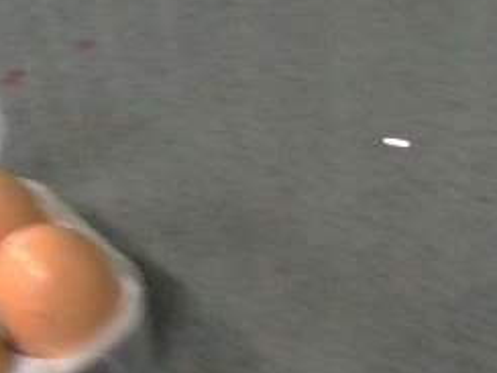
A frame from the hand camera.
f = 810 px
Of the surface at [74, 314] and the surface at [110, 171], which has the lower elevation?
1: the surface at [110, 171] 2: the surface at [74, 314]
1: the surface at [110, 171]

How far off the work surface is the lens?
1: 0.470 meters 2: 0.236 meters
2: 0.236 meters

